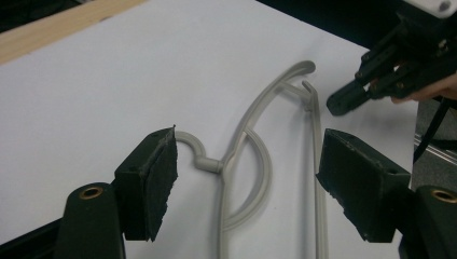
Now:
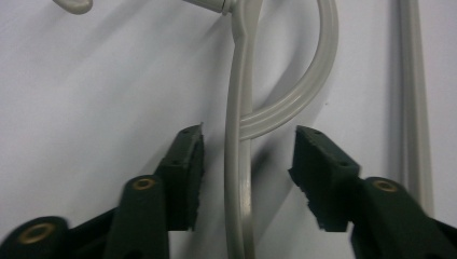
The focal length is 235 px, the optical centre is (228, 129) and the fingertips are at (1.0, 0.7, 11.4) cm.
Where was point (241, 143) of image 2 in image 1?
[224, 233]
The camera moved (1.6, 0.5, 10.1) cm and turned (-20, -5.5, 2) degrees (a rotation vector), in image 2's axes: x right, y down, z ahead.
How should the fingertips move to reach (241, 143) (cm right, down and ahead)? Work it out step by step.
Same point in image 1: (224, 233)
Lens distortion: small, but the point shifts too little to triangulate reliably
Depth ~ 9.1 cm
Right of the camera = (x - centre x) * depth / focal length = (241 - 228) * 9.1 / 235 = 0.5 cm
Down from the camera = (y - centre y) * depth / focal length = (143 - 129) * 9.1 / 235 = 0.5 cm
Offset = (right, down, depth) - fingertips = (0.5, 0.5, 9.1) - (1.0, 0.7, 11.4) = (-0.5, -0.2, -2.3) cm
Between the fingers? yes
